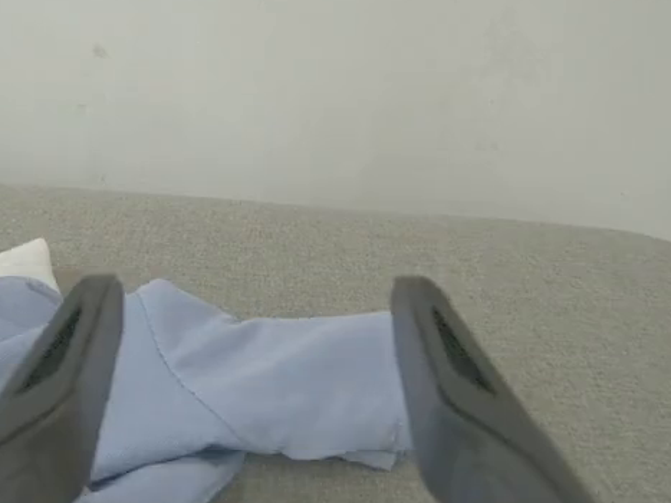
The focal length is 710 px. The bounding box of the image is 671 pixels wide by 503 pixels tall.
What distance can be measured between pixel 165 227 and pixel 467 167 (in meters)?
0.297

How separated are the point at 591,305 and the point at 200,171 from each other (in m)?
0.328

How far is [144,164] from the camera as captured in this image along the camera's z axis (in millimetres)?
585

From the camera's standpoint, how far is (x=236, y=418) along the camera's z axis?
0.251 m

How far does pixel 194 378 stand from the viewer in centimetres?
25.9

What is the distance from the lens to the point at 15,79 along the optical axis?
52.9cm

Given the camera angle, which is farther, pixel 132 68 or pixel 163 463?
pixel 132 68

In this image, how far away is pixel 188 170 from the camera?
0.591m

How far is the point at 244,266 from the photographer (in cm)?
38.1

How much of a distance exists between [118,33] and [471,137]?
29.3 centimetres

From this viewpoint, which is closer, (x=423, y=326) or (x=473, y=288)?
(x=423, y=326)

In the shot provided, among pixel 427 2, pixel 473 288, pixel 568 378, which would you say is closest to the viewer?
pixel 568 378

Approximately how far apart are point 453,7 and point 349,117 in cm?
11.4

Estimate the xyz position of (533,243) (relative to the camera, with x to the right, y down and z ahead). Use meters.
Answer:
(0.123, -0.005, 0.463)

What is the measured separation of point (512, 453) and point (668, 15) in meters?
0.546

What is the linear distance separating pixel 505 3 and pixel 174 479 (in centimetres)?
42.4

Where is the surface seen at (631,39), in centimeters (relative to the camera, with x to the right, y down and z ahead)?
(22.1, -15.9, 54.7)

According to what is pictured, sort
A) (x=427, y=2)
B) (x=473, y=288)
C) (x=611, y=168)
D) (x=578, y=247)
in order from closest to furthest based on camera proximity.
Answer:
(x=473, y=288) → (x=578, y=247) → (x=427, y=2) → (x=611, y=168)

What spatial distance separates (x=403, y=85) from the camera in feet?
1.827

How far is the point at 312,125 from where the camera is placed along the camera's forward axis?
0.574 m

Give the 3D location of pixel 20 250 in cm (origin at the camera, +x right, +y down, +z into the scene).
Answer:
(-15.1, 0.0, 32.8)

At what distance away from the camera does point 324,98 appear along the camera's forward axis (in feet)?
1.836

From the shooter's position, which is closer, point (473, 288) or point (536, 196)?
point (473, 288)
